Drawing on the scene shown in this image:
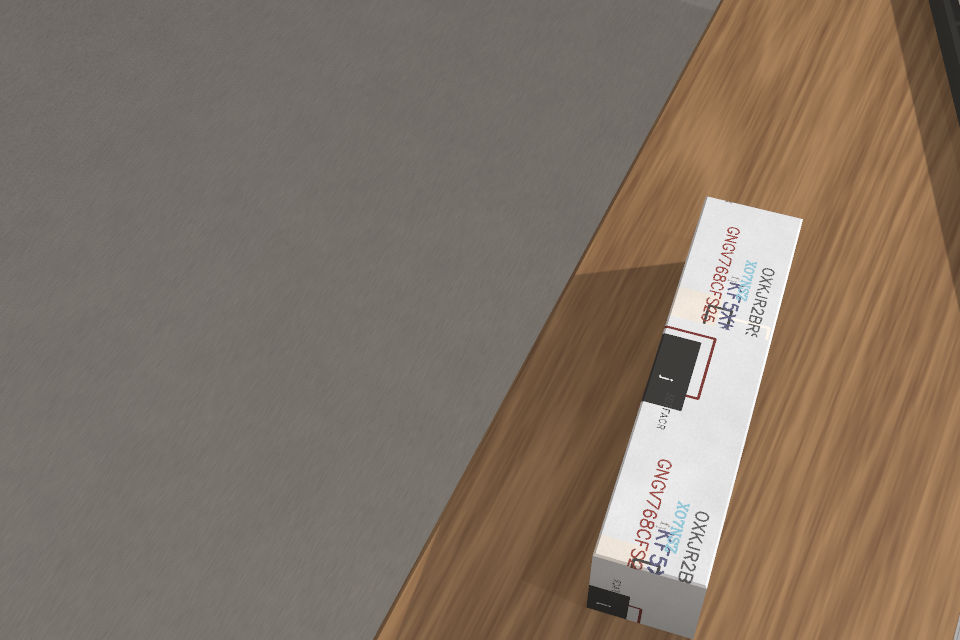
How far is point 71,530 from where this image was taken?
1.597 metres

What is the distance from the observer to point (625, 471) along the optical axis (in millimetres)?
516

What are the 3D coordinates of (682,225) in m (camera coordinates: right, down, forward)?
(0.090, -0.042, 0.641)

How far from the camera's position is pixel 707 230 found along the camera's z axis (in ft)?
1.911

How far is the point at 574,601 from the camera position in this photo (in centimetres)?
53.4

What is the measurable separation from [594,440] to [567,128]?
1415 millimetres

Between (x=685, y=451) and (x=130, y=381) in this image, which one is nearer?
(x=685, y=451)

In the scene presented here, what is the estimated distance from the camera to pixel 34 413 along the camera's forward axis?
66.50 inches

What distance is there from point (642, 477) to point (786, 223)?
0.446 feet

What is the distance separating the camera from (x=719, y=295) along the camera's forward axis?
56.3cm

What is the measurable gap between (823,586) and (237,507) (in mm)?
1154

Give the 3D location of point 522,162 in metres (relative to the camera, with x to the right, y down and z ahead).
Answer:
(0.057, -0.211, 1.918)

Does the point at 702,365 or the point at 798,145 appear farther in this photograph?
the point at 798,145

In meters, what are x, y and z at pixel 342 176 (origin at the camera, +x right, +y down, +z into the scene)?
(-0.183, -0.191, 1.906)

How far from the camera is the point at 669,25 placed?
2073 mm

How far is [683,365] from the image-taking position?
0.543 m

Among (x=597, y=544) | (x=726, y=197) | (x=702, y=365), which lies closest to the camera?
(x=597, y=544)

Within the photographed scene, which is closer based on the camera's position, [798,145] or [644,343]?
[644,343]

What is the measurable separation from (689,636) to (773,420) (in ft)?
0.338

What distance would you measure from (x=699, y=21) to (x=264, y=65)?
24.76 inches

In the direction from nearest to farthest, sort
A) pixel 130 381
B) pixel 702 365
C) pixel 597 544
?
pixel 597 544 < pixel 702 365 < pixel 130 381

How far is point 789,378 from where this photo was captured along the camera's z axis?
592mm

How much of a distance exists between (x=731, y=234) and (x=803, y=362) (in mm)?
64
